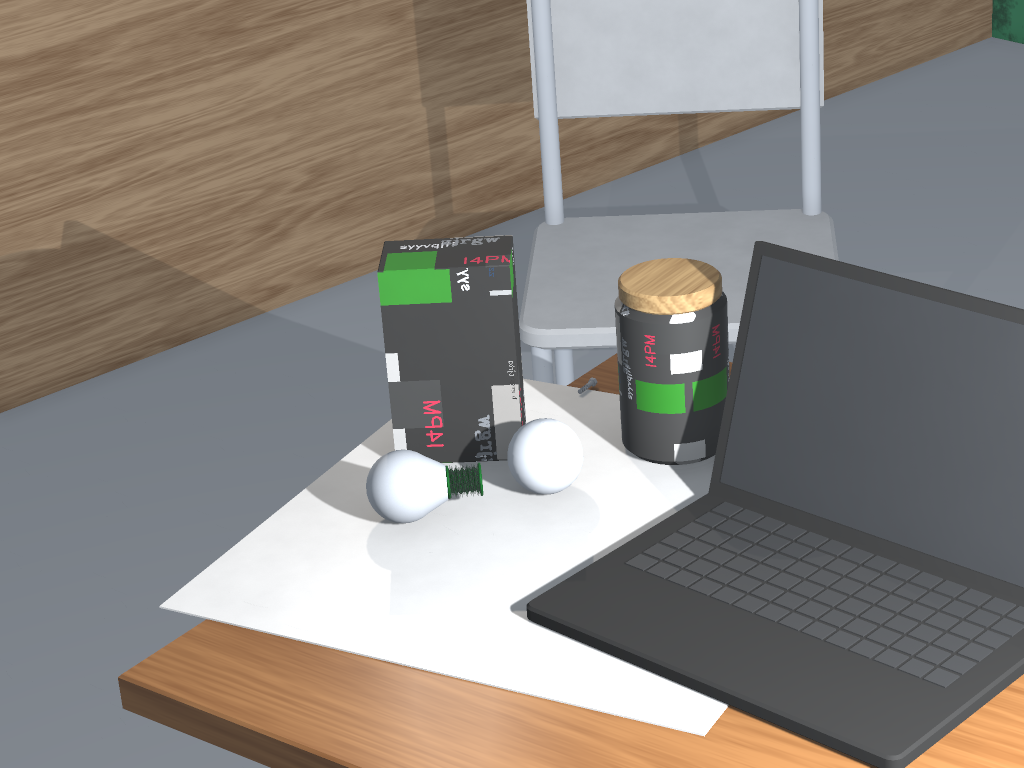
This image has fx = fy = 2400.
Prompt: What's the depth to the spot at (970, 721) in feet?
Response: 4.9ft

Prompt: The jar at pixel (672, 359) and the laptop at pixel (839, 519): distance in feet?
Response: 0.6ft

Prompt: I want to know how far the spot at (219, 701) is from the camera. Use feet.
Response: 5.1ft

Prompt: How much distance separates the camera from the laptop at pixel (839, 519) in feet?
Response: 5.5ft

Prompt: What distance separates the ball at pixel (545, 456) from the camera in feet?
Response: 5.8ft

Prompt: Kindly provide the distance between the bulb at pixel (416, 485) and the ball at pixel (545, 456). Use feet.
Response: 0.3ft

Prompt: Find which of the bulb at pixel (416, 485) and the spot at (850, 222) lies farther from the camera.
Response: the spot at (850, 222)

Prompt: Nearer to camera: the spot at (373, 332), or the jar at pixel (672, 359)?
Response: the jar at pixel (672, 359)

